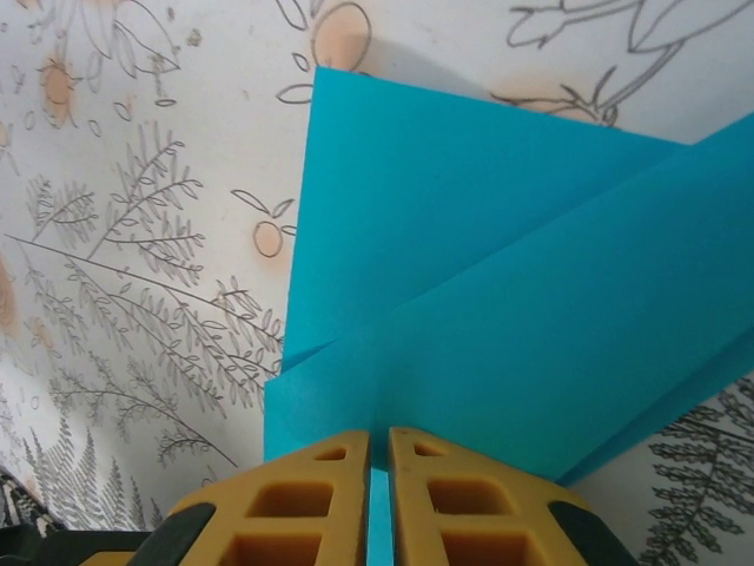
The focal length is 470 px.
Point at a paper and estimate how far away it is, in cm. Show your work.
Pixel: (507, 318)
Opposite edges: (500, 460), (537, 115)
Size in pixels = sqrt((537 - 500)^2 + (460 - 115)^2) = 347 px
True size: about 5.4 cm
Distance = focal length * true size / size in pixels = 470 * 5.4 / 347 = 7.3 cm
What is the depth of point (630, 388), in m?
0.064
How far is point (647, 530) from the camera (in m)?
0.070
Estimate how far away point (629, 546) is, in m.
0.072
